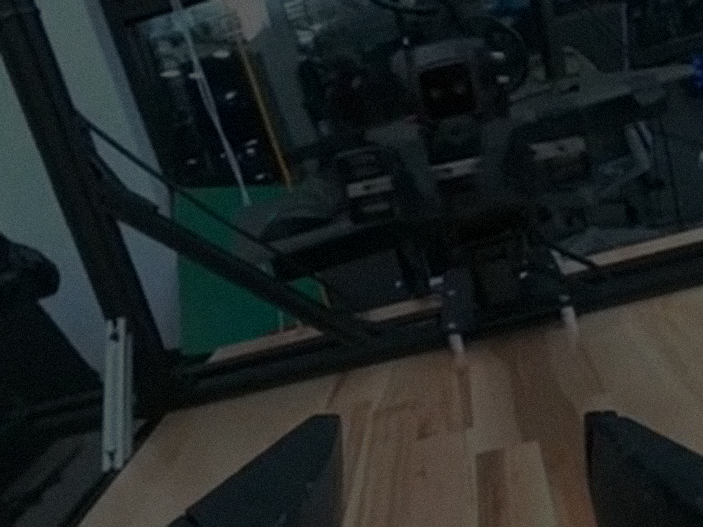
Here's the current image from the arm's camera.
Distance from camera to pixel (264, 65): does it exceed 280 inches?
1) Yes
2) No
2
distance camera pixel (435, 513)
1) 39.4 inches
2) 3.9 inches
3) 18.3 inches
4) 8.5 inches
3
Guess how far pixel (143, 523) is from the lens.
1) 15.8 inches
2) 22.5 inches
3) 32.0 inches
2
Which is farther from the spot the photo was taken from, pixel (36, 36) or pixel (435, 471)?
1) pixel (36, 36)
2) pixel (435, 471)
1
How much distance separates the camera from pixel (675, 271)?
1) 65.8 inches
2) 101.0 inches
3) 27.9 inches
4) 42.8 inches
3
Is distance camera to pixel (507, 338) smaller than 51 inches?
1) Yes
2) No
1
